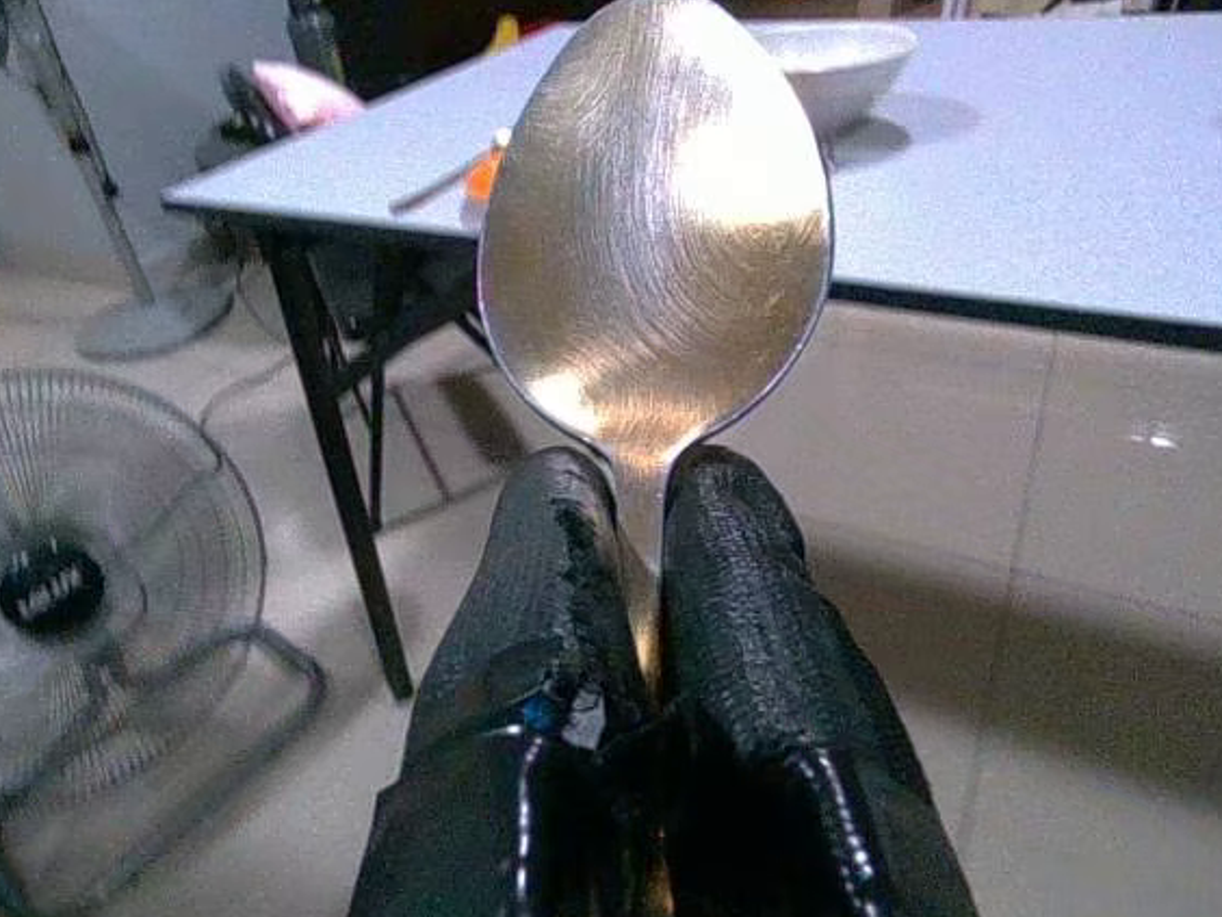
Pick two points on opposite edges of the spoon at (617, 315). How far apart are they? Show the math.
Real size ~ 4.3 cm
Edges: (480, 256), (772, 383)
Size in pixels = sqrt((772 - 480)**2 + (383 - 256)**2) = 318 px
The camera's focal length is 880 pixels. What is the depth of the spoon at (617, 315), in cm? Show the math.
Depth = focal length * real size / size in pixels = 880 * 4.3 / 318 = 11.9 cm
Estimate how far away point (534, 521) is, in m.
0.083
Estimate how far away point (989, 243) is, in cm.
47.7
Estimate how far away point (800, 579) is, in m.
0.074
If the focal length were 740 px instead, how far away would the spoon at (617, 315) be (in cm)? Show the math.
Depth = focal length * real size / size in pixels = 740 * 4.3 / 318 = 10.0 cm
